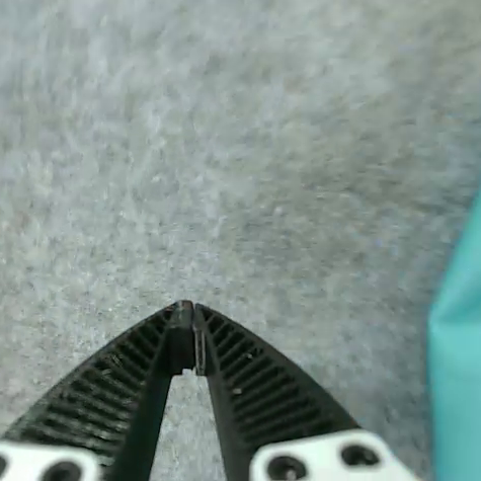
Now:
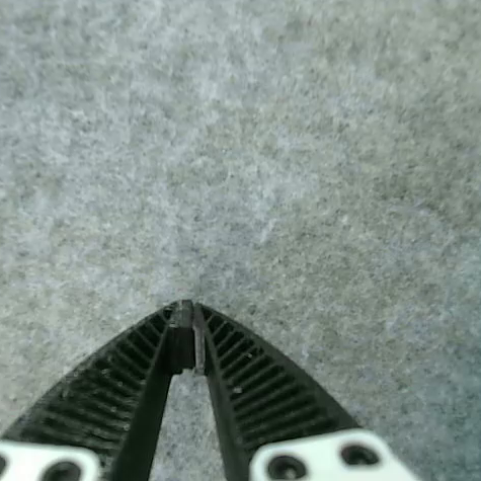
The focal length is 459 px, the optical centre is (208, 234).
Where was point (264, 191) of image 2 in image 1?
[211, 195]
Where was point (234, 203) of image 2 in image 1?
[188, 207]
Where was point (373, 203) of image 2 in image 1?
[301, 192]
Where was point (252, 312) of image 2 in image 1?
[217, 293]
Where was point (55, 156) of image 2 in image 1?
[42, 189]
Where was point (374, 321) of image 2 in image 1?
[317, 288]
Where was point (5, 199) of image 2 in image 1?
[9, 228]
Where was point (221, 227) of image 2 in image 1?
[181, 228]
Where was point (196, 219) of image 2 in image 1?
[161, 224]
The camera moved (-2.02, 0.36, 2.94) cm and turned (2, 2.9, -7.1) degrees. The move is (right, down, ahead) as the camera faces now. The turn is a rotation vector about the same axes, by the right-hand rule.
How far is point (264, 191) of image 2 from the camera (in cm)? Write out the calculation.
In image 1: (211, 195)
Lens distortion: small
Without the rotation = (211, 195) rotated by (-2, -2.9, 7.1) degrees = (192, 210)
Parallax in x = 192 - 264 = -72 px
Pixels from centre = 192 - 208 = -16 px
Depth = (focal length · move right - pixels from centre · move ahead) / parallax = (459 · (-2.02) - (-16) · 2.94) / (-72) = (-927.18 - (-47.04)) / (-72) = -880.14 / (-72) = 12.2 cm
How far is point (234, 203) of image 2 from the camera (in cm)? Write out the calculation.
In image 1: (188, 207)
Lens distortion: small
Without the rotation = (188, 207) rotated by (-2, -2.9, 7.1) degrees = (167, 219)
Parallax in x = 167 - 234 = -67 px
Pixels from centre = 167 - 208 = -41 px
Depth = (focal length · move right - pixels from centre · move ahead) / parallax = (459 · (-2.02) - (-41) · 2.94) / (-67) = (-927.18 - (-120.54)) / (-67) = -806.64 / (-67) = 12.0 cm
